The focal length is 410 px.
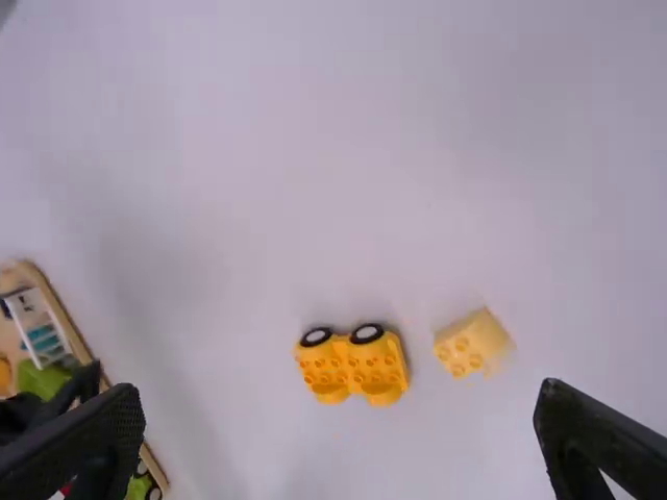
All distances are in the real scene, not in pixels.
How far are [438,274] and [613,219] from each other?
0.378 ft

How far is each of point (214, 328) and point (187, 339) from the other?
45 millimetres

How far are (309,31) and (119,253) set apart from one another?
306 mm

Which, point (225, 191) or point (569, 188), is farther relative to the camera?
point (225, 191)

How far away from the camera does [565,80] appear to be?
0.23m

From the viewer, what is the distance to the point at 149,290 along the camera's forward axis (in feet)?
1.44

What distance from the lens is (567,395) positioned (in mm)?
83

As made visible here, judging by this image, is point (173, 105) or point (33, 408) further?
point (173, 105)

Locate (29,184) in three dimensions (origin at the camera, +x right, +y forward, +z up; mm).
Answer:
(-346, 459, 79)

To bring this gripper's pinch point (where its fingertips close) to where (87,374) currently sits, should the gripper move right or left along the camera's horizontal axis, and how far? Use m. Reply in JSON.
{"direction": "left", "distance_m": 0.139}

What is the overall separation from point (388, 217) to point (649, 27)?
18.0 centimetres

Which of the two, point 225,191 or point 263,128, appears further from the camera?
point 225,191

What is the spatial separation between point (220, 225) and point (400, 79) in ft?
0.65

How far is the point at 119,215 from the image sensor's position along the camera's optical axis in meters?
0.42

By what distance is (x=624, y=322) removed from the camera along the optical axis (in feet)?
0.87

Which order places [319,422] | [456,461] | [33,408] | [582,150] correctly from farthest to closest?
[319,422], [456,461], [33,408], [582,150]

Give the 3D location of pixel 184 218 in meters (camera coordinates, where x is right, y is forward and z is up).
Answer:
(-0.141, 0.383, 0.034)

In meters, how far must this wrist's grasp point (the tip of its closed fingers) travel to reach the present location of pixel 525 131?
0.22

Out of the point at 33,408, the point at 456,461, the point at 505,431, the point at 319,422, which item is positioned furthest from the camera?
the point at 319,422

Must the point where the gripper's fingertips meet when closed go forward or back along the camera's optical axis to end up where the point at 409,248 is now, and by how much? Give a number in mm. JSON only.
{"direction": "forward", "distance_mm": 211}

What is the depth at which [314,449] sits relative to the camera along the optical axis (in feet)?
1.39

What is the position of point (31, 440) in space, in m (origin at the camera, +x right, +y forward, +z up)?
(-0.050, 0.067, -0.031)

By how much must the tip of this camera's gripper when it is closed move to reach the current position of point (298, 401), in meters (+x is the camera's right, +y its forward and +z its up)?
(-0.037, 0.312, -0.112)

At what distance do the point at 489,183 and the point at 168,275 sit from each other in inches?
12.55

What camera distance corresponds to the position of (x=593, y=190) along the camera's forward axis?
9.68 inches

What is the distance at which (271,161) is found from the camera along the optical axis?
12.87 inches

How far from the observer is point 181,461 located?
531mm
